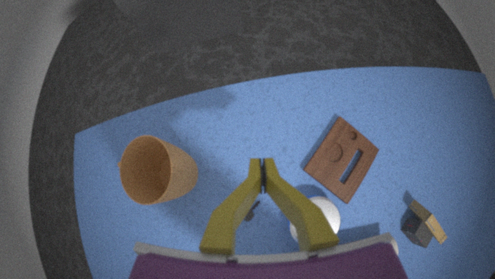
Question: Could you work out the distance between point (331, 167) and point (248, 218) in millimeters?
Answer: 163

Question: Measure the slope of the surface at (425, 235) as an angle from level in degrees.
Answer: 0

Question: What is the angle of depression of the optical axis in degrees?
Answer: 77

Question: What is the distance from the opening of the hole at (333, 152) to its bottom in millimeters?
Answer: 5

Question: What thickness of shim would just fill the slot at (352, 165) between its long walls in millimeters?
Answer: 14

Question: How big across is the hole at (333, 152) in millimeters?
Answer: 35

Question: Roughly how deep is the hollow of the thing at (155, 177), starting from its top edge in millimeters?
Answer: 104

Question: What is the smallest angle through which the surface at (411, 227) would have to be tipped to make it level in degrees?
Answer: 90

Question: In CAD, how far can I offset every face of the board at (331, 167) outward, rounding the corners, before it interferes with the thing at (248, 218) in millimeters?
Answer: 88

